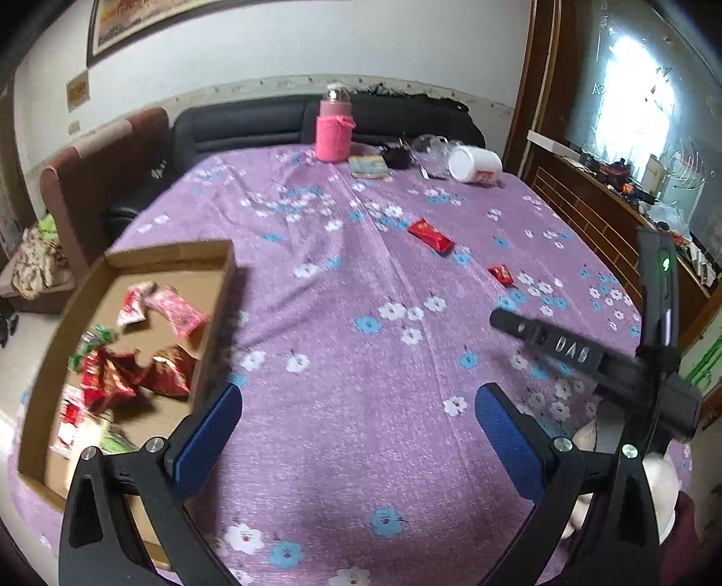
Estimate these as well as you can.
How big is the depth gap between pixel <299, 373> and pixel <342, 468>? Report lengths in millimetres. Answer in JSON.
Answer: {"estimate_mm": 51}
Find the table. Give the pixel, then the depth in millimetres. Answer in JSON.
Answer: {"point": [361, 316], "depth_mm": 272}
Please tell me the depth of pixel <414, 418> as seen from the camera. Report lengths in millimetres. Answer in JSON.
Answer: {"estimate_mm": 202}
